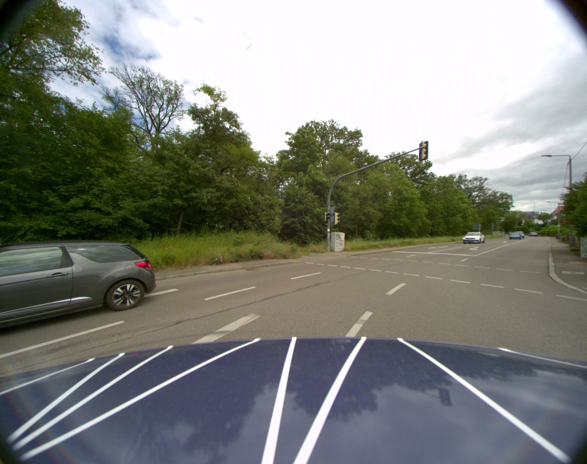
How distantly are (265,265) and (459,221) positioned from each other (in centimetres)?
4996

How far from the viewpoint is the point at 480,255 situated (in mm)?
14287

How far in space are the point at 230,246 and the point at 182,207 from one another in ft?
13.0

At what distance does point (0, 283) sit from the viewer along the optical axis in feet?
10.8

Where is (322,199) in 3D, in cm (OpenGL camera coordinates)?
(313, 390, -2316)

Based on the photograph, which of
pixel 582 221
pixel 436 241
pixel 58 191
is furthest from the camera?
pixel 436 241

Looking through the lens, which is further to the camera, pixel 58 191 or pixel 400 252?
pixel 400 252

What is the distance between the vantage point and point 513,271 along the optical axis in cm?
893

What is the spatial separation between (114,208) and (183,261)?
16.8 feet

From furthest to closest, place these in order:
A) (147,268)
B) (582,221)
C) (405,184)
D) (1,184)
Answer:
1. (405,184)
2. (582,221)
3. (1,184)
4. (147,268)

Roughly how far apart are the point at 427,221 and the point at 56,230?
45.1m

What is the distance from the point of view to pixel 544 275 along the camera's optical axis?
27.1 feet

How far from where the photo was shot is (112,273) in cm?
409

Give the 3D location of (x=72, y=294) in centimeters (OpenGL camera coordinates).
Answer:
(-391, -105, -362)

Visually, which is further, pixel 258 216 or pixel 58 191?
pixel 258 216

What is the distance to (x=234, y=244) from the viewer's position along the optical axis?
11782 mm

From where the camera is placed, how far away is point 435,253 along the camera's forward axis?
15818mm

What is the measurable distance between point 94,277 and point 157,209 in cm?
978

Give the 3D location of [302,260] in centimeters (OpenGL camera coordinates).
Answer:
(46, -155, -1235)

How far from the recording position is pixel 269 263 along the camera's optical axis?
35.2 ft

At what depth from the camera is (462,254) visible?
15.3 m

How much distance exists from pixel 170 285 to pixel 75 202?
252 inches

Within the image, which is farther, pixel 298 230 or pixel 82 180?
pixel 298 230
